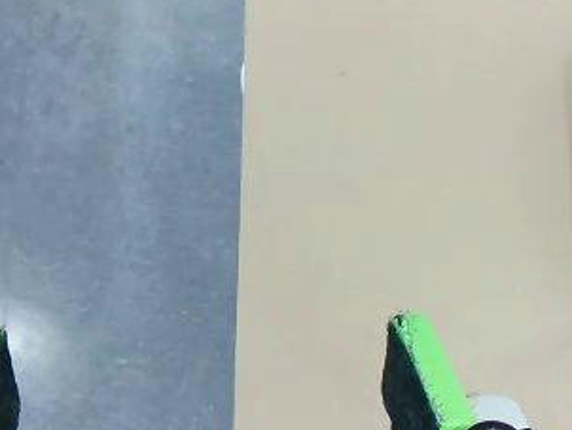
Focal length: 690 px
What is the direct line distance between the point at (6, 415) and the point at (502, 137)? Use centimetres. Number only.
46.2
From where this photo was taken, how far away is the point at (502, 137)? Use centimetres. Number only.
51.7
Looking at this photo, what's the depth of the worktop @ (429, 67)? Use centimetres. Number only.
52.9
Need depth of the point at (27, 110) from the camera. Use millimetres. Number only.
1528
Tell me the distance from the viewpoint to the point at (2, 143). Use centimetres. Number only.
152.1
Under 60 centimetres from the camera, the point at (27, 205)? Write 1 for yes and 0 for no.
0
